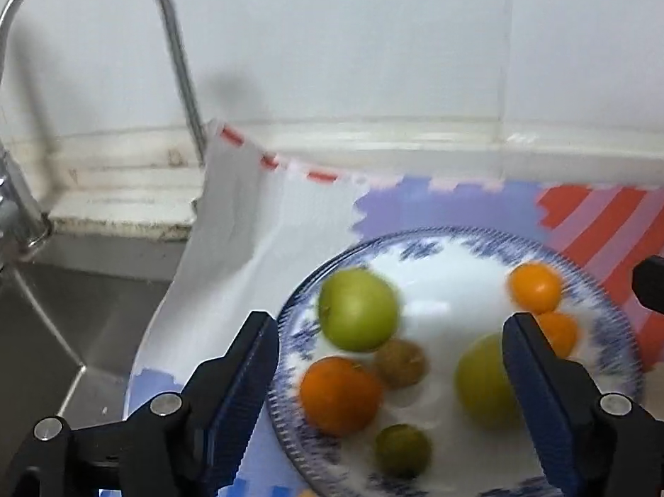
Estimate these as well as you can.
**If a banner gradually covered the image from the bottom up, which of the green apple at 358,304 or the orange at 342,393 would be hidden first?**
the orange

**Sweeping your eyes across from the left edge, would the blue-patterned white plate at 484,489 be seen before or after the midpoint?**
after

